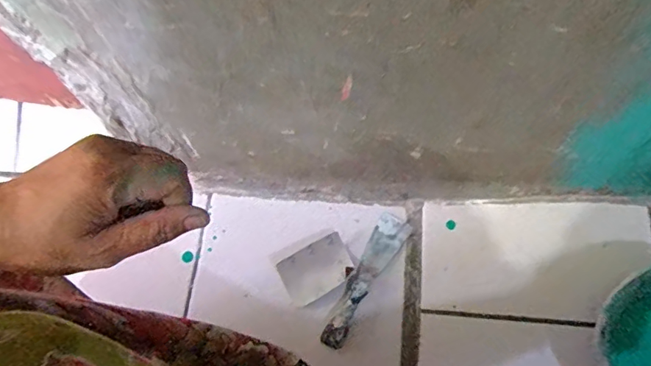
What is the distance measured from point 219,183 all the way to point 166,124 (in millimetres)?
164

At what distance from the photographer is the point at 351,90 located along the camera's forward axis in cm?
48.1

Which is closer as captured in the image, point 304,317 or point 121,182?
point 121,182

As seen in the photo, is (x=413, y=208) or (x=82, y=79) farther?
(x=413, y=208)

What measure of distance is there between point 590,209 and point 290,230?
42.1 centimetres

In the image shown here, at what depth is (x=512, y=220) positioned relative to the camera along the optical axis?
665 millimetres

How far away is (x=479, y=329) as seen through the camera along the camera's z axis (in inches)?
24.55

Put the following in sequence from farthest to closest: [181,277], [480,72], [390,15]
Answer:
[181,277]
[480,72]
[390,15]

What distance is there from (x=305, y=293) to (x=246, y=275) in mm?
91

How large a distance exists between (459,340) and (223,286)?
1.101 ft

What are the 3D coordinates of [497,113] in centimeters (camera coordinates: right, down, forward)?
(17.7, -7.1, 48.7)

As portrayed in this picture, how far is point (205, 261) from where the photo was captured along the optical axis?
706 mm

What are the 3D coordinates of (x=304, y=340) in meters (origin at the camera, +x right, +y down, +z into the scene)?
(-0.029, 0.214, 0.647)

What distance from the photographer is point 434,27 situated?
0.386 m

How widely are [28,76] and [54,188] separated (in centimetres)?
56.3

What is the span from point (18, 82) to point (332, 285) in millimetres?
555

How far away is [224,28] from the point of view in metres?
0.420

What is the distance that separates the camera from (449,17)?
37.4 centimetres

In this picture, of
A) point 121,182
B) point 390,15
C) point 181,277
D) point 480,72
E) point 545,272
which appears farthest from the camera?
point 181,277

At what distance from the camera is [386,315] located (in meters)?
0.653

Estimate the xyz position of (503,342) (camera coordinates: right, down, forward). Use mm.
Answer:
(230, 206, 604)

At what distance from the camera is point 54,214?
0.849 feet

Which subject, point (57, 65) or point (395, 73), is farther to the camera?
point (57, 65)
